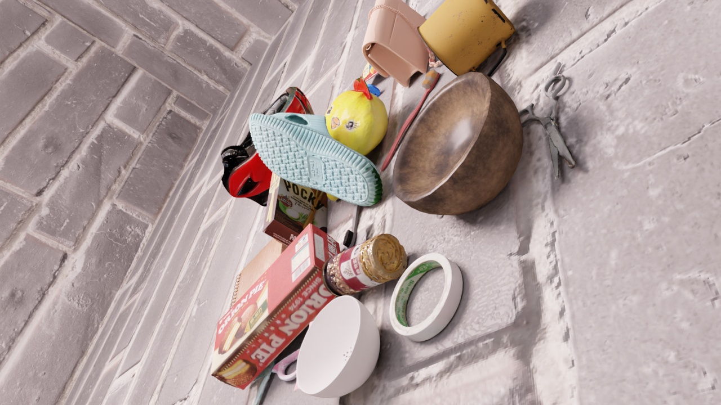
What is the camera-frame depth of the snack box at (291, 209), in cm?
88.3
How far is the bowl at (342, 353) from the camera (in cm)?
57.7
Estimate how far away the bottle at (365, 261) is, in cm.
63.9
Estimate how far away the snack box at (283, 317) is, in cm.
75.1
